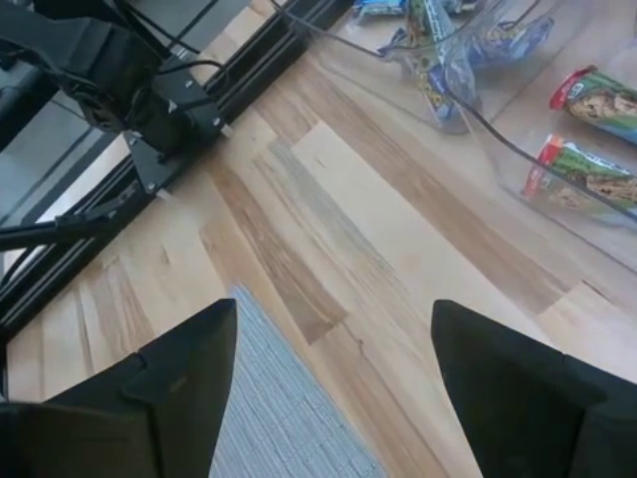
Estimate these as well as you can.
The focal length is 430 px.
Input: Which of these is closer to the viewer: the surface at x=502, y=43 or the surface at x=413, y=405?
Output: the surface at x=413, y=405
Input: Find the distance between the surface at x=296, y=440 and the camera. Use centimetres.
Output: 30.9 cm
Input: Measure how far the surface at x=320, y=27 and the surface at x=502, y=43 are from each other. Use centimetres.
Output: 21.2 cm
Input: Give me the range from the camera to the surface at x=550, y=359. Use centimetres.
Output: 7.5 cm
